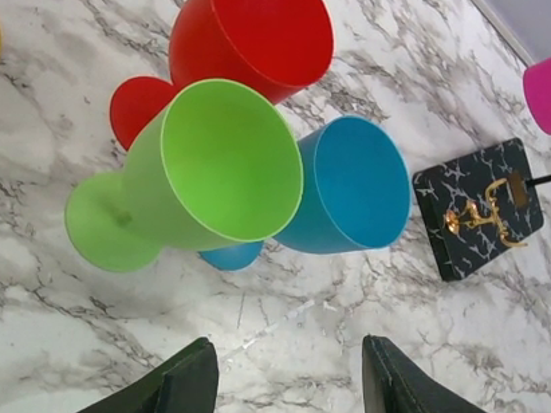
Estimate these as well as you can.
- the green cup @ <212, 177> fingertip range (mm): 203
- the red cup @ <254, 27> offset from gripper (L/R) (mm): left: 29
- the red cup @ <254, 27> distance from lens (mm): 330
